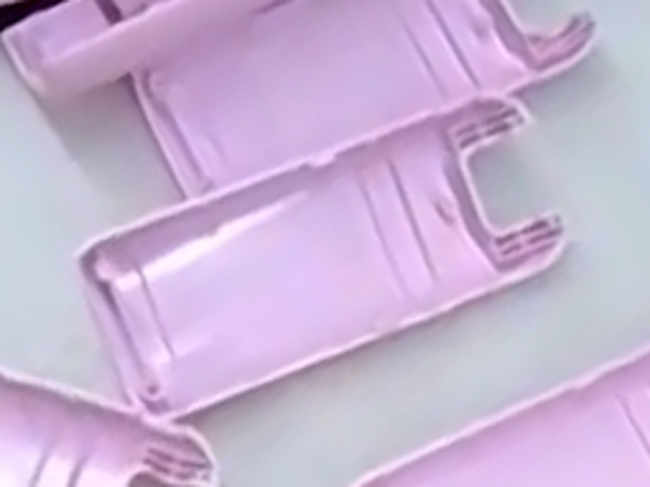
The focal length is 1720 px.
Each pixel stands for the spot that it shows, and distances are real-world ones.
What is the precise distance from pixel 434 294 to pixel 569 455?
4.7 cm

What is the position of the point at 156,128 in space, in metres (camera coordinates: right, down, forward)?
(-0.040, -0.027, 0.414)

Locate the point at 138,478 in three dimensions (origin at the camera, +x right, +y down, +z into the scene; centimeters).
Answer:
(-4.0, 5.0, 36.5)

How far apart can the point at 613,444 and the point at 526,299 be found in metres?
0.04

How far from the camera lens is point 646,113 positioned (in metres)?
0.41

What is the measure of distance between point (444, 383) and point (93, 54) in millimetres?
107

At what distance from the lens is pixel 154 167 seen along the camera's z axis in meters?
0.42

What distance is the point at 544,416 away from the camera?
0.38m

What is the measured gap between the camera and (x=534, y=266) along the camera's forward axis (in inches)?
15.46

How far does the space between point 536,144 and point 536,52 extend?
0.081ft

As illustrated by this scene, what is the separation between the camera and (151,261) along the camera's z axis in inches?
14.93

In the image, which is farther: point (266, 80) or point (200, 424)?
point (266, 80)

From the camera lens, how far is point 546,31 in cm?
40.9

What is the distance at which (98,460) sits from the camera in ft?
1.22

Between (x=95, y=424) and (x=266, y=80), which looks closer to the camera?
(x=95, y=424)

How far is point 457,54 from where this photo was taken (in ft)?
1.37

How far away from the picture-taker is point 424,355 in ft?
1.26

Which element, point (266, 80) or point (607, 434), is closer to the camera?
point (607, 434)

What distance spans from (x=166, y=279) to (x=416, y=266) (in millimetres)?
56

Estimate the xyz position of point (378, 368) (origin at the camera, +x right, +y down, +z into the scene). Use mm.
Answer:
(12, 28, 381)
